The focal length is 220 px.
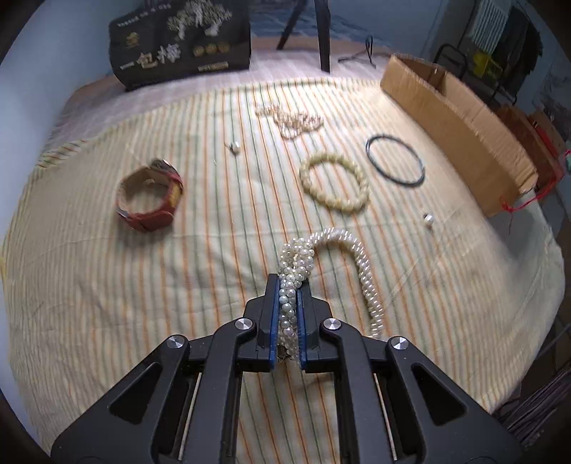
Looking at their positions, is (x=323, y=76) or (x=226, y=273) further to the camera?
(x=323, y=76)

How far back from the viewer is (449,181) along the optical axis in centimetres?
19.6

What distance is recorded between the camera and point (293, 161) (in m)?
0.187

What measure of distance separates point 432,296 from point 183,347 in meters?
0.172

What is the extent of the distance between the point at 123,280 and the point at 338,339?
15.3cm

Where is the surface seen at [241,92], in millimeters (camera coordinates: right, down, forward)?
(-55, -165, 235)

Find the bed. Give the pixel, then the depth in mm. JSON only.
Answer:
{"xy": [107, 303], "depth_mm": 119}

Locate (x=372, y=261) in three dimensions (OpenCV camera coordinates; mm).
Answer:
(64, 26, 151)

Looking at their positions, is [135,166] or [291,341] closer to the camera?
[291,341]

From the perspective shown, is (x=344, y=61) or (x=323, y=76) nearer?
(x=323, y=76)

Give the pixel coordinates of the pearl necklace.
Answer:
[362, 265]

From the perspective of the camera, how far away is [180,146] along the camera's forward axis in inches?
7.46

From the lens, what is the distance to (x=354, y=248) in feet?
0.496

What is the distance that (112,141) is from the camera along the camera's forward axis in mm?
188

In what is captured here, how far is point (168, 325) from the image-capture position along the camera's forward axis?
0.396ft

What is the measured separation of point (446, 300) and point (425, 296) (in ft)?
0.081

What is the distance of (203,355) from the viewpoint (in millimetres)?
65

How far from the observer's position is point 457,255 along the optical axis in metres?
0.157

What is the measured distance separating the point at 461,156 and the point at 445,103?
0.212 ft
